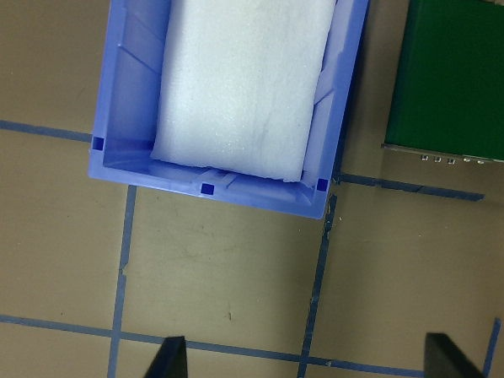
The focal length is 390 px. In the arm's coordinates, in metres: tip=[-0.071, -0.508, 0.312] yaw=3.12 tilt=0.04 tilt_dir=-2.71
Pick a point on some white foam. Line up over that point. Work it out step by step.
White foam: pixel (242, 65)
Going straight down, the gripper lands at: (274, 226)
Offset right in the image: about -0.032 m
Offset up in the image: about 0.181 m
Image right, in the arm's axes = (cos(yaw), sin(yaw)) = (cos(3.12), sin(3.12)) = (-1.000, 0.022)
Image up, in the arm's axes = (-sin(yaw), cos(yaw)) = (-0.022, -1.000)
Move = offset right * image right + offset up * image up = -0.032 * (-1.000, 0.022) + 0.181 * (-0.022, -1.000) = (0.028, -0.182) m
Target = tip + move = (-0.071, -0.508) + (0.028, -0.182) = (-0.043, -0.690) m
Distance to move = sqrt(0.028^2 + (-0.182)^2) = 0.184 m
Lined up already (within 0.02 m)? 0.184 >= 0.02, so no
